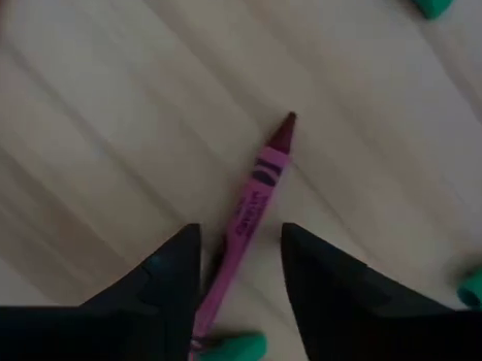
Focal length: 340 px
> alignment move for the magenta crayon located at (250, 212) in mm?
right by 1 / up by 9
